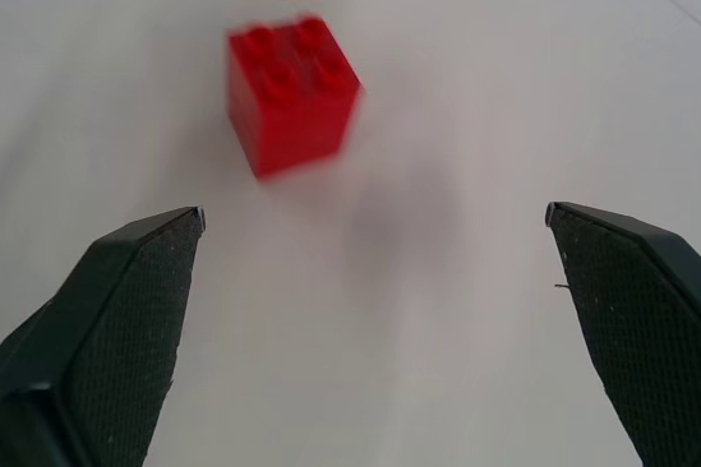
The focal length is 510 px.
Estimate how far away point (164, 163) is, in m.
0.158
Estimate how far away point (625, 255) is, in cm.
7.6
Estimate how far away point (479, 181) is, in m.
0.176
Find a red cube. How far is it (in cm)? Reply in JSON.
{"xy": [293, 84], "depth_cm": 14.1}
